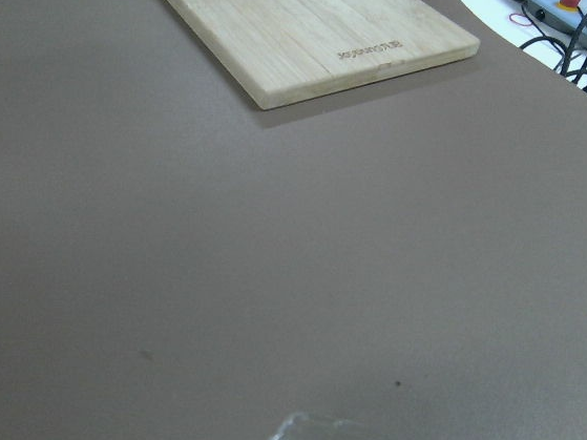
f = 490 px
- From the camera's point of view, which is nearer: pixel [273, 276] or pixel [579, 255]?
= pixel [273, 276]
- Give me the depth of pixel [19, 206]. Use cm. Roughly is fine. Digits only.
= 29
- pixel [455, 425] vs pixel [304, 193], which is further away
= pixel [304, 193]
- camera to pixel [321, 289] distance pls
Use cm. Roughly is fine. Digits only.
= 28
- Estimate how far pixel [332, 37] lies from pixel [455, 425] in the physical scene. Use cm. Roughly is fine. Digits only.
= 34
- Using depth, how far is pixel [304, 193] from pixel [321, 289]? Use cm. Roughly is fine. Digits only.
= 8
